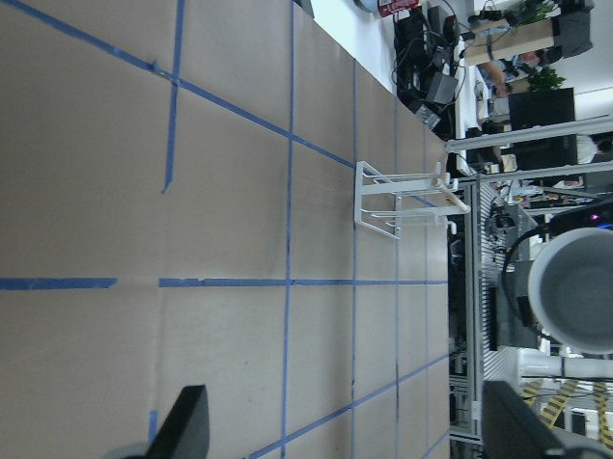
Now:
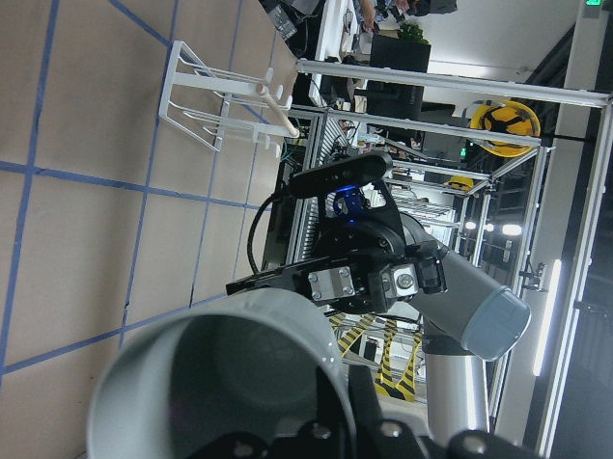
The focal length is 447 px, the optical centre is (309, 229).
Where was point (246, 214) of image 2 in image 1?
[428, 290]
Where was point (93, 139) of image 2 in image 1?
[318, 251]
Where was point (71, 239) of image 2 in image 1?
[314, 331]
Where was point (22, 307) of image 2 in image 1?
[292, 388]
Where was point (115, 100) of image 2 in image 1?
[328, 219]
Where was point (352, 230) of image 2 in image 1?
moved
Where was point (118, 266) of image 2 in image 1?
[344, 349]
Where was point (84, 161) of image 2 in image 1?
[315, 269]
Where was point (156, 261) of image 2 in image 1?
[368, 342]
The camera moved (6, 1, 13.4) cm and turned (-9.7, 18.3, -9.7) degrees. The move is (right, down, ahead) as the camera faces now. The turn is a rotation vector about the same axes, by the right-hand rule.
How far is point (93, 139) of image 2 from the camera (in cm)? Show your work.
Match in image 1: (318, 251)
Lens distortion: small
Without the rotation = (318, 251) rotated by (9.7, -18.3, 9.7) degrees = (174, 163)
Disparity in x = 174 − 93 = 81 px
Pixels from centre = 174 − 309 = -135 px
Depth = (focal length × move right − pixels from centre × move ahead) ÷ disparity = (447 × 6 − (-135) × 13.4) ÷ 81 = (2682 − (-1809)) ÷ 81 = 4491 ÷ 81 = 55.4 cm
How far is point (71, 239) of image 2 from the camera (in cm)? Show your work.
Match in image 1: (314, 331)
Lens distortion: small
Without the rotation = (314, 331) rotated by (9.7, -18.3, 9.7) degrees = (157, 244)
Disparity in x = 157 − 71 = 86 px
Pixels from centre = 157 − 309 = -152 px
Depth = (focal length × move right − pixels from centre × move ahead) ÷ disparity = (447 × 6 − (-152) × 13.4) ÷ 86 = (2682 − (-2036.8)) ÷ 86 = 4718.8 ÷ 86 = 54.9 cm
